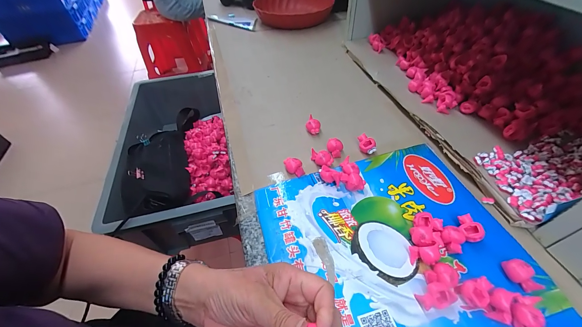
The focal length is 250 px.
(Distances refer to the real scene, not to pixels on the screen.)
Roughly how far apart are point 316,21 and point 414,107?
440 millimetres

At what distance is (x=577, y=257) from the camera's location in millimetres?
275

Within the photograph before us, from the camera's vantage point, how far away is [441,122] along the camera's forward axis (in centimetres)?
43.3

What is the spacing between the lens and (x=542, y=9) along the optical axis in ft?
1.508

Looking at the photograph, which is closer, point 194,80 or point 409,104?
point 409,104

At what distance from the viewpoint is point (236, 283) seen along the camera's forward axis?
22.2cm

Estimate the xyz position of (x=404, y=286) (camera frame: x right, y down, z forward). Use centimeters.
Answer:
(12.8, 13.9, 28.3)

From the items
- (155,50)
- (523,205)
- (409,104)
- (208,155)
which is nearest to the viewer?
(523,205)

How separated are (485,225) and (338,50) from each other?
1.656 feet

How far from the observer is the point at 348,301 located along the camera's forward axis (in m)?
0.276

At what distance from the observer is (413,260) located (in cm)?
29.9

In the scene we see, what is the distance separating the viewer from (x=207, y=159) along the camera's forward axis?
586mm

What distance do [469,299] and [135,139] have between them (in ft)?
2.126

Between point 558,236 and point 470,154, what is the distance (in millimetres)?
136

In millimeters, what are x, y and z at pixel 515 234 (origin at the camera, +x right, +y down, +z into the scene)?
(284, 90, 318)

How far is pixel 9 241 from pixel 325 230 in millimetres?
317

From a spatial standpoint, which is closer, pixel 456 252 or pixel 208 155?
pixel 456 252

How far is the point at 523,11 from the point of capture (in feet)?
1.559

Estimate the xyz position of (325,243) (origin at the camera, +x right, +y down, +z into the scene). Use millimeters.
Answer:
(44, 102, 318)

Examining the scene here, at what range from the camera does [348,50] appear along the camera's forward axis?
0.638 meters

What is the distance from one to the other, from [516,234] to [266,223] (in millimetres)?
319

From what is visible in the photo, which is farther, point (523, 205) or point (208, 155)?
point (208, 155)

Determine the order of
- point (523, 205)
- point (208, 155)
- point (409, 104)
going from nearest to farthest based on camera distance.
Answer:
point (523, 205), point (409, 104), point (208, 155)
